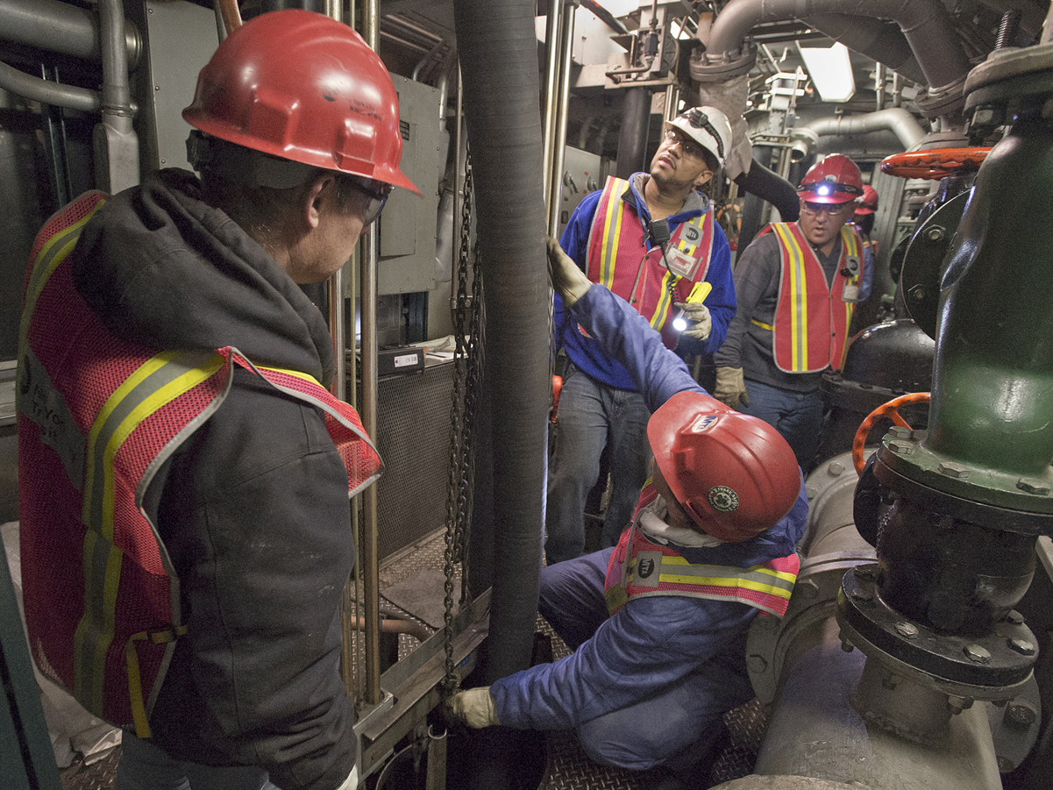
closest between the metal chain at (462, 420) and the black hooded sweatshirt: black hooded sweatshirt
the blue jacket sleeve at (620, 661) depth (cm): 143
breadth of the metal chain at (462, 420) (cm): 4
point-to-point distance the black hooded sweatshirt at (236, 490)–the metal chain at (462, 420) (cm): 73
